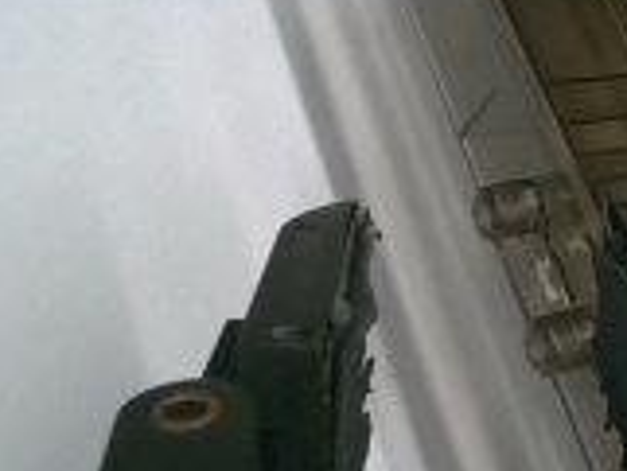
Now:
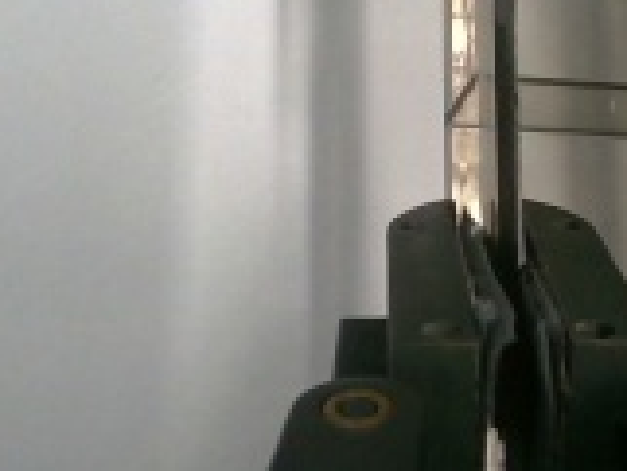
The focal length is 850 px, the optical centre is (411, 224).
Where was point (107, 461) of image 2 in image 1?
out of view
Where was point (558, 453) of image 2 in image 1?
on the gripper
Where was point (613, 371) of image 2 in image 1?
on the gripper
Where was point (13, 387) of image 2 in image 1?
out of view
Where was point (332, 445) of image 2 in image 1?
on the gripper
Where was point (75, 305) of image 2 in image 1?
out of view
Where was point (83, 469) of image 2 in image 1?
out of view
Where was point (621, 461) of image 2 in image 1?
on the gripper
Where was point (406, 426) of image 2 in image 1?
on the gripper
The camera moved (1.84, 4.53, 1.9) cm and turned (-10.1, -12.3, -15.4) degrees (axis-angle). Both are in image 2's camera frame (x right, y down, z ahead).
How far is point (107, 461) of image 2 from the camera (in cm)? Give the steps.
Same point in image 1: out of view, so can't triangulate
Depth ≈ 13.9 cm
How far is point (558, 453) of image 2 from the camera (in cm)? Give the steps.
Same point in image 1: it moves with the camera, so can't triangulate
Depth ≈ 7.8 cm
